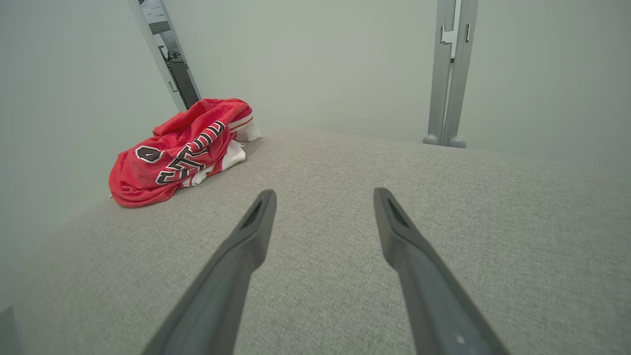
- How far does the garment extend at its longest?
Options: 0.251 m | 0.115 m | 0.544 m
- 0.251 m
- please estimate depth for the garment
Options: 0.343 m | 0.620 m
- 0.343 m
